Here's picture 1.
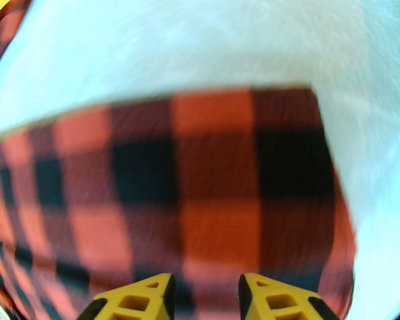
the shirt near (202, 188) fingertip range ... 4.3 cm.
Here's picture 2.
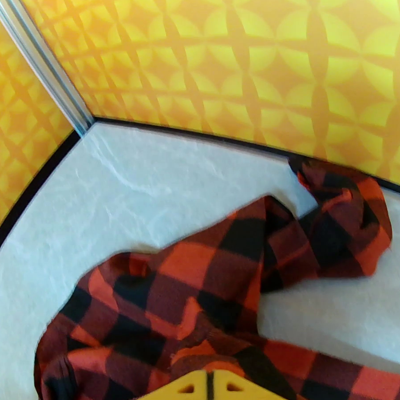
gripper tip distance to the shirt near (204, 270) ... 15.0 cm.
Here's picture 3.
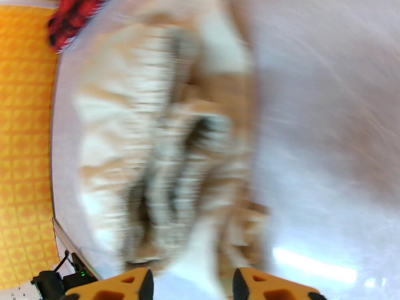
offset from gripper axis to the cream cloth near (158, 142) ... Left: 1.9 cm; up: 2.6 cm.
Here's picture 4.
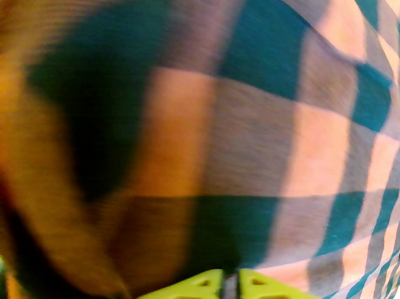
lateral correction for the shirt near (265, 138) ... Right.
